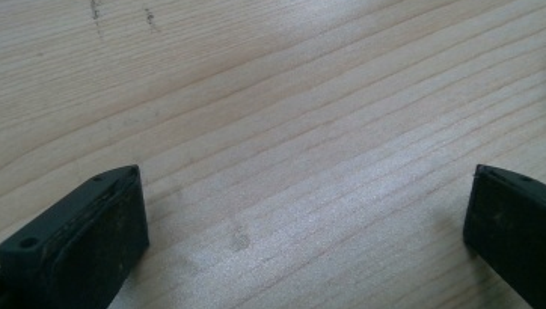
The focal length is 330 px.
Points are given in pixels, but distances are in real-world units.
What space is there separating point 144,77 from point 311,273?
0.091 meters

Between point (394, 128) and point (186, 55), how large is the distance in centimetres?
8.3

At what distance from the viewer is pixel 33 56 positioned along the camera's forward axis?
128 millimetres

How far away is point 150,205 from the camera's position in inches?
3.94

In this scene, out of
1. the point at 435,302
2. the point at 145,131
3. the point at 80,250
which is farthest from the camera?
the point at 145,131

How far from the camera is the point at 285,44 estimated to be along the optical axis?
130 millimetres

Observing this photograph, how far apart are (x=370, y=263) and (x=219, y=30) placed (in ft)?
0.339

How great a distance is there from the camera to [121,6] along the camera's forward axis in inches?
5.52

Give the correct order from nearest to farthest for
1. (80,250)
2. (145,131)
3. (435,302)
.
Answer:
(80,250)
(435,302)
(145,131)

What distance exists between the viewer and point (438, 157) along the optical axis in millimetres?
107

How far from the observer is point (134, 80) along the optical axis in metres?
0.122

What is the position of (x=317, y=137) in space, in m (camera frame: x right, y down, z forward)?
(0.015, -0.006, 0.111)

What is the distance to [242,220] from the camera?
3.86 inches

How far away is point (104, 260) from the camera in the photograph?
6.8 cm

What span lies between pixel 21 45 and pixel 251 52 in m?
0.093

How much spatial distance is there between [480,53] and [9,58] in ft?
0.606

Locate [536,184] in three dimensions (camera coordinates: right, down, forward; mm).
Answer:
(57, 7, 71)

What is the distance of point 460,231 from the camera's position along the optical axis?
9.6 centimetres

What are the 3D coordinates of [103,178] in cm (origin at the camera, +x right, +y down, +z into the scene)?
(-3.9, 0.6, 7.4)

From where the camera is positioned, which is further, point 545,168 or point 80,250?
point 545,168

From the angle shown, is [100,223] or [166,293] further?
[166,293]

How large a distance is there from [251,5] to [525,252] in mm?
127
